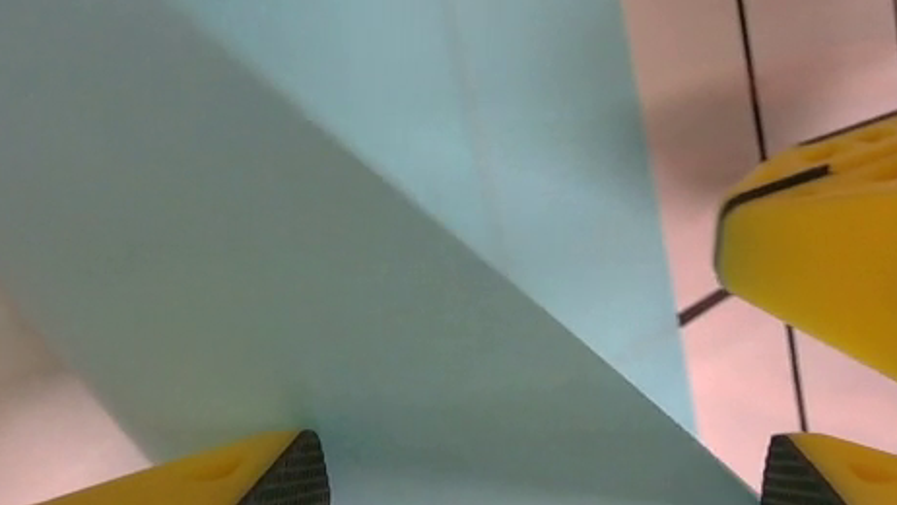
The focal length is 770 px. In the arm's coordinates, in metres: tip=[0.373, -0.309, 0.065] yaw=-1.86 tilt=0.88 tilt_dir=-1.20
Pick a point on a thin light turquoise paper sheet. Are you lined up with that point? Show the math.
Thin light turquoise paper sheet: at (428, 6)
Where the gripper would land if it went straight down: (327, 391)
Offset right in the image ≈ 0.019 m
Offset up in the image ≈ 0.070 m
Image right, in the arm's axes = (cos(yaw), sin(yaw)) = (cos(-1.86), sin(-1.86)) = (-0.285, -0.958)
Image up, in the arm's axes = (-sin(yaw), cos(yaw)) = (0.958, -0.285)
Move = offset right * image right + offset up * image up = 0.019 * (-0.285, -0.958) + 0.070 * (0.958, -0.285) = (0.062, -0.038) m
New position = tip + move = (0.373, -0.309) + (0.062, -0.038) = (0.435, -0.347) m
Distance to move = sqrt(0.062^2 + (-0.038)^2) = 0.073 m
Lined up (within 0.02 m)? 0.073 >= 0.02, so no
